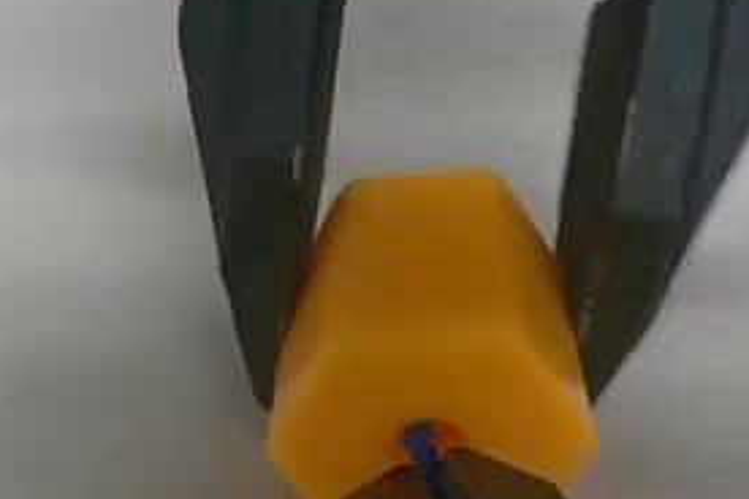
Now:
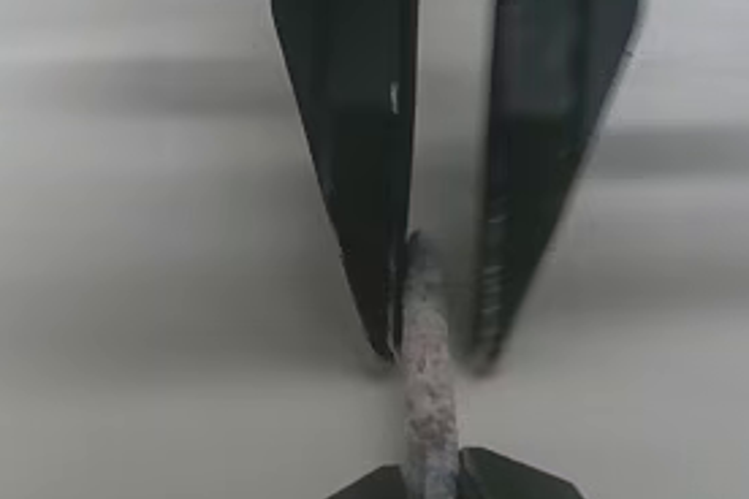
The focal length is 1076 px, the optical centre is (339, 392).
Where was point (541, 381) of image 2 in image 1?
out of view
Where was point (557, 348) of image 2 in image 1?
out of view
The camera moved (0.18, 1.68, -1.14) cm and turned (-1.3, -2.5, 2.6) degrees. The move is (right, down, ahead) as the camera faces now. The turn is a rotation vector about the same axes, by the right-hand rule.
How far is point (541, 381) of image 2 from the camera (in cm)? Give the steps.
Match in image 1: out of view, so can't triangulate
Depth ≈ 12.2 cm
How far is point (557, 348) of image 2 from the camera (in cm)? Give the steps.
Match in image 1: out of view, so can't triangulate
Depth ≈ 12.5 cm
